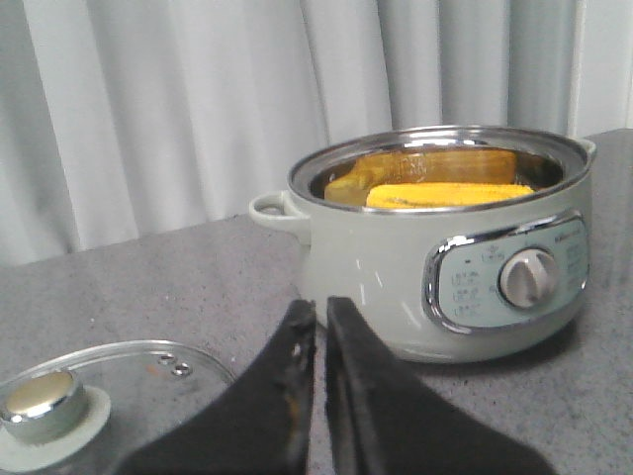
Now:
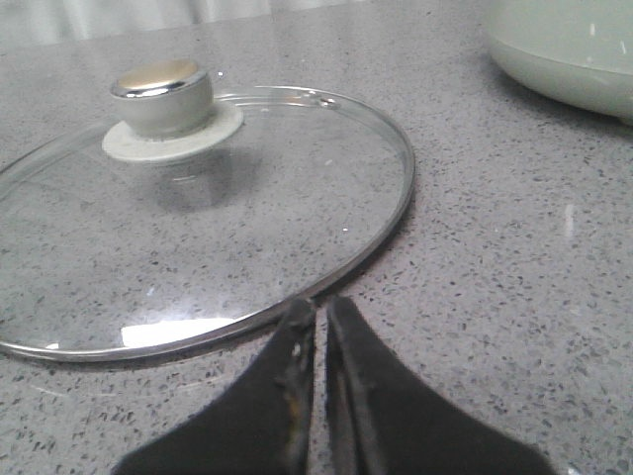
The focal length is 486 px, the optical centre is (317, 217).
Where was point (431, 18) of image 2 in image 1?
[271, 241]
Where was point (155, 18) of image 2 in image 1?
[27, 251]
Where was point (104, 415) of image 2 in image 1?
out of view
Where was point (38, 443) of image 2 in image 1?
out of view
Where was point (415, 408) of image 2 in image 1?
on the gripper
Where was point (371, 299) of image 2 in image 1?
out of view
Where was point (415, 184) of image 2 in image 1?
hidden
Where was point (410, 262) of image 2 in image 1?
out of view
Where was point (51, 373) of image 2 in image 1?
out of view
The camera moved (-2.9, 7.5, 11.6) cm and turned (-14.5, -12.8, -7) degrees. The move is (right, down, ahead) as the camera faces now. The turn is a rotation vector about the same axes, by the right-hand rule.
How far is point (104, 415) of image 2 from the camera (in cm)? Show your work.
Match in image 1: out of view, so can't triangulate
Depth: about 15.9 cm
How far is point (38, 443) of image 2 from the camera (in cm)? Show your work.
Match in image 1: out of view, so can't triangulate
Depth: about 15.3 cm
